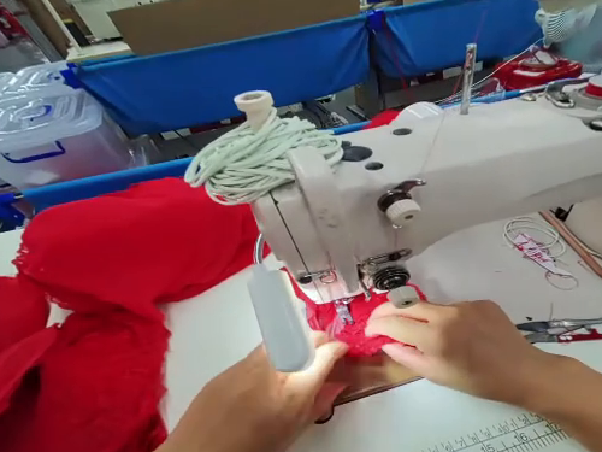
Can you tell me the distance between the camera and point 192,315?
0.386m

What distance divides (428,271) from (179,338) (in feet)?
0.844

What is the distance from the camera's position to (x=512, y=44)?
196.3 centimetres

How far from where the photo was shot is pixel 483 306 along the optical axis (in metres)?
0.259

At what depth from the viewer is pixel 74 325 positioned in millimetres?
361

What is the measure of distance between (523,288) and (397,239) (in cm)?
21.5

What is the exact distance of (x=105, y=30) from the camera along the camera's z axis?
68.04 inches

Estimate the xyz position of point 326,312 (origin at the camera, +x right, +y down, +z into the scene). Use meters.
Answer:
(0.023, 0.105, 0.341)

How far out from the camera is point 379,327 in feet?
0.910

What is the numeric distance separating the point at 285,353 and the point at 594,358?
0.822ft

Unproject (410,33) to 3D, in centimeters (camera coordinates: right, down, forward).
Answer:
(45.5, -103.6, 159.6)

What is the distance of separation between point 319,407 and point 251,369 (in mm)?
71

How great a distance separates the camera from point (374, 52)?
1.672 m

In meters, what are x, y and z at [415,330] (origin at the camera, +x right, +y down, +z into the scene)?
(0.078, 0.095, 0.247)

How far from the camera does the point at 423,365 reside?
0.251m

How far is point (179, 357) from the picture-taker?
0.357 m

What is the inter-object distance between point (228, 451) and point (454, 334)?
0.507 ft
